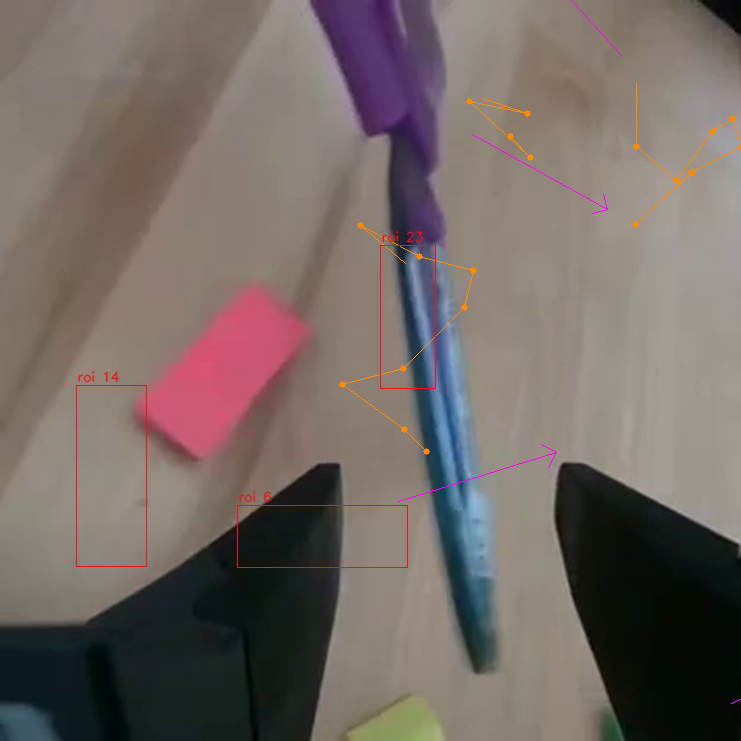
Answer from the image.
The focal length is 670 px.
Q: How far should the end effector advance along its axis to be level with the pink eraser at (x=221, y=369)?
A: Around 5.3 cm
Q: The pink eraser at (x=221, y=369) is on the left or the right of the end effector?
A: Left
